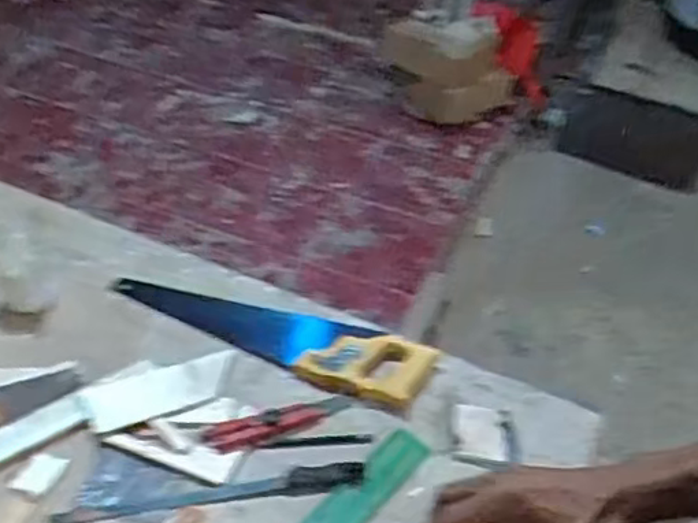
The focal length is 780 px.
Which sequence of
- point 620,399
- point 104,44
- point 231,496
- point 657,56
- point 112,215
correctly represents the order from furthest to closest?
point 104,44 > point 657,56 > point 112,215 > point 620,399 > point 231,496

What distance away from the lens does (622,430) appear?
72.08 inches

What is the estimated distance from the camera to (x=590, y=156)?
7.931 ft

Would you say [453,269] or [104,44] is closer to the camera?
[453,269]

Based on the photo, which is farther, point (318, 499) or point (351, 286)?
point (351, 286)

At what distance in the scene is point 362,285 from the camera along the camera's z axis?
1919 millimetres

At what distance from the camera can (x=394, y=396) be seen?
86.8cm

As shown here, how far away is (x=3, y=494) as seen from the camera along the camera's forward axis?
74.0 centimetres

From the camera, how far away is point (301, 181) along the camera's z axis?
84.60 inches

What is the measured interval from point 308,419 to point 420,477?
13.6cm

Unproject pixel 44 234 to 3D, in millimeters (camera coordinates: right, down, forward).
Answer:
(-432, -37, 1093)

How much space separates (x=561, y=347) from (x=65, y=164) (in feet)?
4.619

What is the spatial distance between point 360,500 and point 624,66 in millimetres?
1899

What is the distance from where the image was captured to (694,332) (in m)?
1.977

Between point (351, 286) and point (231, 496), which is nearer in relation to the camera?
point (231, 496)

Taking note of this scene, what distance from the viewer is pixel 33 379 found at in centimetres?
83.1

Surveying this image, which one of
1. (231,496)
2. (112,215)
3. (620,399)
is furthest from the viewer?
(112,215)

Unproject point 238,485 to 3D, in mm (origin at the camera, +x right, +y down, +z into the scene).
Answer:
(-111, 226, 765)

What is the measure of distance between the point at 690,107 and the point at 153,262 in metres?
1.933

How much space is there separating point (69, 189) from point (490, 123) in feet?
4.112

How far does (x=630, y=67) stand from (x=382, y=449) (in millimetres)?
1839

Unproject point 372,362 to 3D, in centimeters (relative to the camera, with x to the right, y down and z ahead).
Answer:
(2.7, 11.7, 89.0)

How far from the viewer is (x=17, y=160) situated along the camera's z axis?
2.168m
